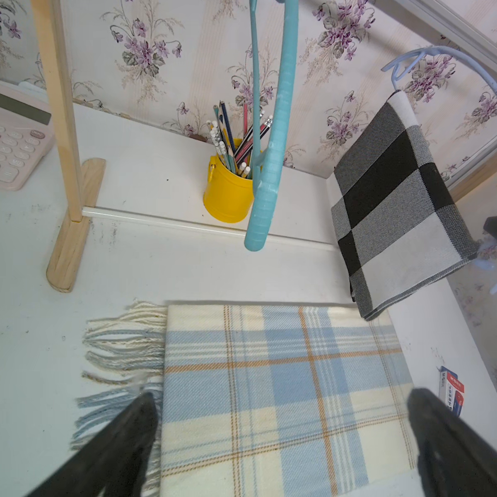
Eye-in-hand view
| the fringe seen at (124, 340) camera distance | 14 in |
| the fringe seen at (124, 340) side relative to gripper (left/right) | left |
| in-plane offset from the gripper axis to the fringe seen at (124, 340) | left by 8 in, down by 7 in |
